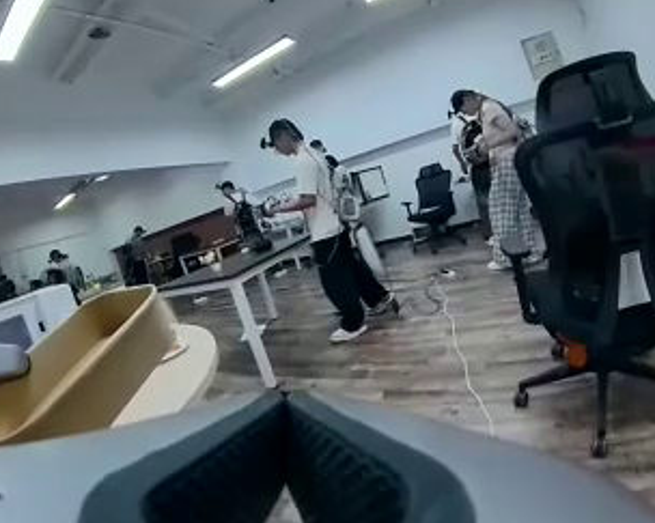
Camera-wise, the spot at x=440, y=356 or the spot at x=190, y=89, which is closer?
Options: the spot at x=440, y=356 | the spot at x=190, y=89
the spot at x=440, y=356

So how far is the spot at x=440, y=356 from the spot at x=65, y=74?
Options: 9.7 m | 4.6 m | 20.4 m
4.6 m

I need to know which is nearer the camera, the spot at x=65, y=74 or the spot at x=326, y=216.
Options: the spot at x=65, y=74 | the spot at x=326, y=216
the spot at x=326, y=216

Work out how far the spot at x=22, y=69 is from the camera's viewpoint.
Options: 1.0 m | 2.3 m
2.3 m

